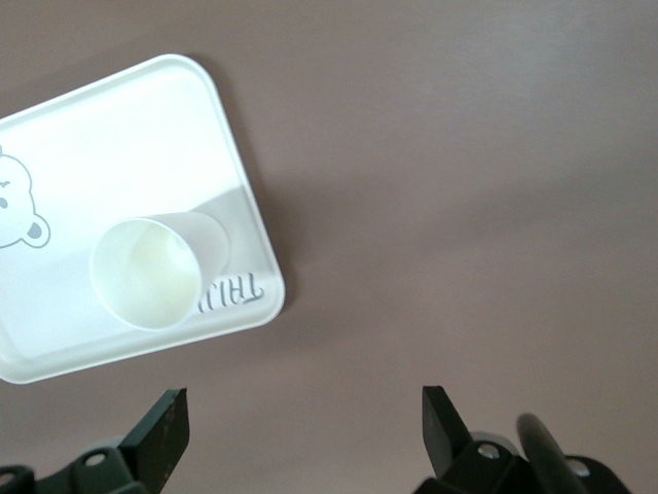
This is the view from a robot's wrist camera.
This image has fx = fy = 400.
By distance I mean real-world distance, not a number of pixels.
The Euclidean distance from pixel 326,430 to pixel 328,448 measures 0.02 m.
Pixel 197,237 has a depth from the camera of 0.28 m.
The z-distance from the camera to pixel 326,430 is 0.37 m.
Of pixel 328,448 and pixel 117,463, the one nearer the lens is pixel 117,463.
